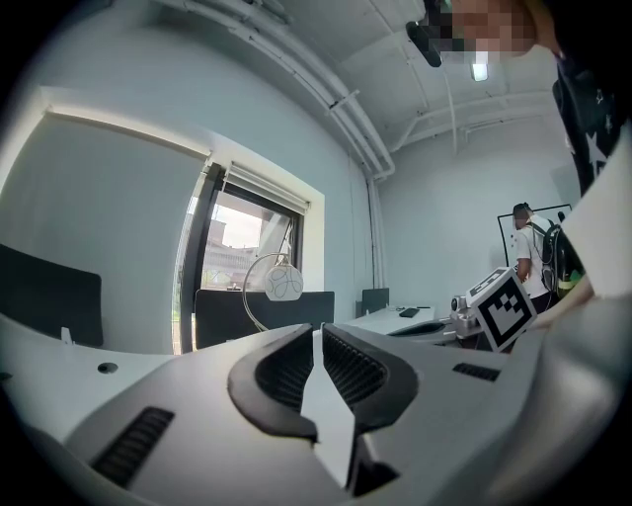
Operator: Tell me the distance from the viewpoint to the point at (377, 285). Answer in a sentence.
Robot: I'd say 180.1 cm.
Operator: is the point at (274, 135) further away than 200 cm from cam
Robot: nope
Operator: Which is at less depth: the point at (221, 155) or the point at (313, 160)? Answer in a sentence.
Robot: I'd say the point at (221, 155).
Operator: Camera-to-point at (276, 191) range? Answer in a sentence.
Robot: The point at (276, 191) sits about 102.6 cm away.
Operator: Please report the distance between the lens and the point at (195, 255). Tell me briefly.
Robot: Depth: 65.4 cm.
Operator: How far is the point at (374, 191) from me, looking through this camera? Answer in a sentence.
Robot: It's roughly 211.0 cm from the lens.
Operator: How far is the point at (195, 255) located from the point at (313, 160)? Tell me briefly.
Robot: roughly 110.3 cm
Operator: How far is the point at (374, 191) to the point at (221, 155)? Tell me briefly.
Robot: Looks like 205.7 cm.
